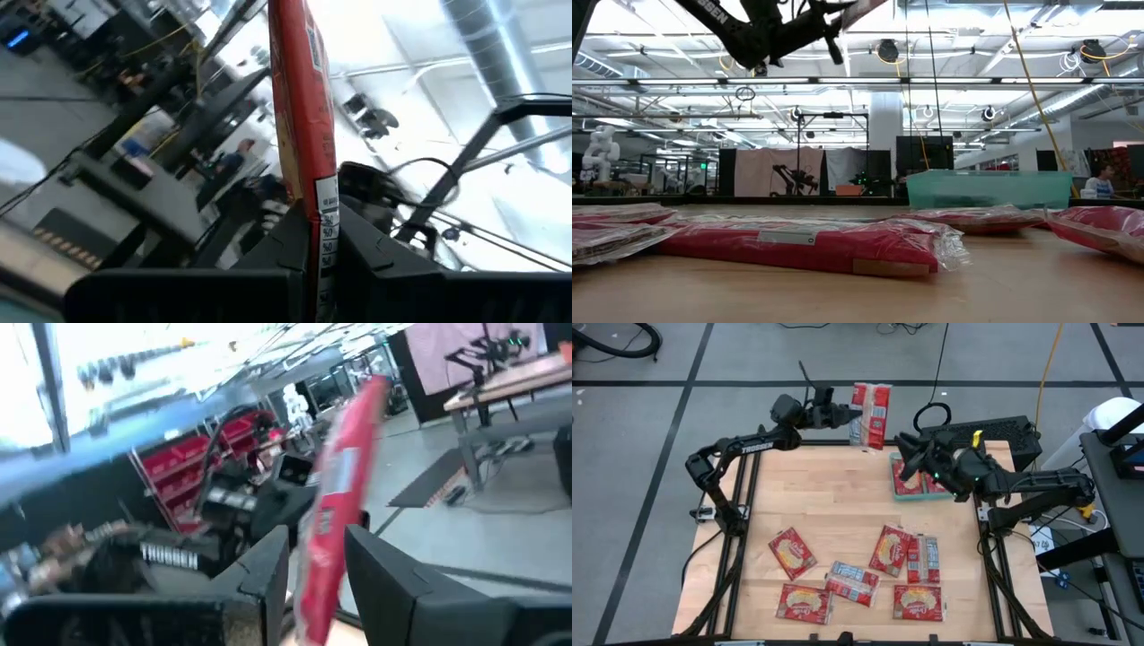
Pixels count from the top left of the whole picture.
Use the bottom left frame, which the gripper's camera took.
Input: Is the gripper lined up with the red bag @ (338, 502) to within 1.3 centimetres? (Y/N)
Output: N
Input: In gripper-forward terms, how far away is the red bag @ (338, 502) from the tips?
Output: 0.060 metres
